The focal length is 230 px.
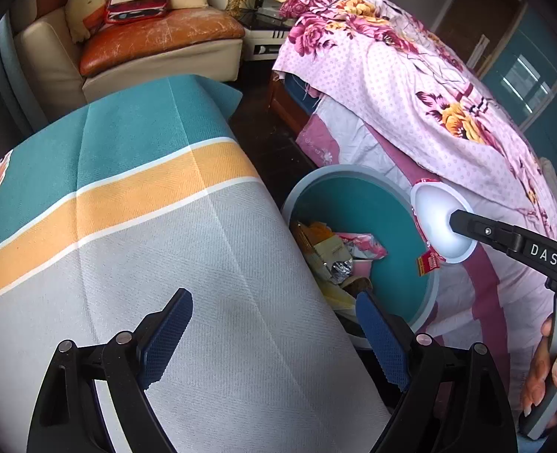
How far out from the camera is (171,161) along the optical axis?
177mm

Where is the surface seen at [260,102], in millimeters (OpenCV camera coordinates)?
(-86, -617, 1015)

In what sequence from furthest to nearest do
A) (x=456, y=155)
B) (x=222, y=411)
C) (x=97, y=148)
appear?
1. (x=456, y=155)
2. (x=97, y=148)
3. (x=222, y=411)

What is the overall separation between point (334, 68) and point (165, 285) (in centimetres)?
48.2

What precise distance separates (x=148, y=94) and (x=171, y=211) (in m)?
0.181

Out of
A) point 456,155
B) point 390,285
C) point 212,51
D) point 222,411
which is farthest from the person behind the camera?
point 212,51

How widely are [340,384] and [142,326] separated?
136 mm

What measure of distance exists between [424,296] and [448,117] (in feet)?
0.890

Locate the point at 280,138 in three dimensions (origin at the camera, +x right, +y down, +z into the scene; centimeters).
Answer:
(1.0, -37.5, 92.4)

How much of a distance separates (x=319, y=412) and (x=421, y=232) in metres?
0.150

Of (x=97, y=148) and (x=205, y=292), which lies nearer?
(x=205, y=292)

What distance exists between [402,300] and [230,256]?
0.280 m

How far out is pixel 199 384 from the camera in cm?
11.3

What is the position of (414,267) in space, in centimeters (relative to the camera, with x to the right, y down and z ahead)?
(20.7, 6.1, 29.7)

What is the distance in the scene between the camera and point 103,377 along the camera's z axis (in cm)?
5.1

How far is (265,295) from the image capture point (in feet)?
0.485

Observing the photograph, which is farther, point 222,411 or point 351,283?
point 351,283

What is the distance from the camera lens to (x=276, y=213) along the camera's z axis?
182 mm

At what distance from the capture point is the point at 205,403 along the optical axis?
10.8 centimetres

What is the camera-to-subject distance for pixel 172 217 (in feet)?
0.514

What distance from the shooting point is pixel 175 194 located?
165mm

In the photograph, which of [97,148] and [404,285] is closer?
[97,148]

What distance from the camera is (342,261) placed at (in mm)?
312
